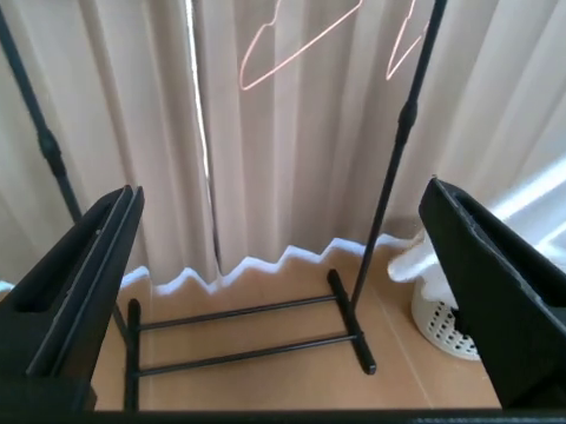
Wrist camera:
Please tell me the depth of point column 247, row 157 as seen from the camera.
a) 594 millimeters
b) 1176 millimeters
b
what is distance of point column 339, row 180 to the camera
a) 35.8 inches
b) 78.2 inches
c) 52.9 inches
c
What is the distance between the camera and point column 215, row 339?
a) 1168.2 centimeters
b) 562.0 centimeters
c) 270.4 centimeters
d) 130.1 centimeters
d
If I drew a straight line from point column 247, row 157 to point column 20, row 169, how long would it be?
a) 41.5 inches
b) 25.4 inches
b
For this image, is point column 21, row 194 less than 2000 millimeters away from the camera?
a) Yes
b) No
a
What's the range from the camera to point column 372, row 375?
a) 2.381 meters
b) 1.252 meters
b
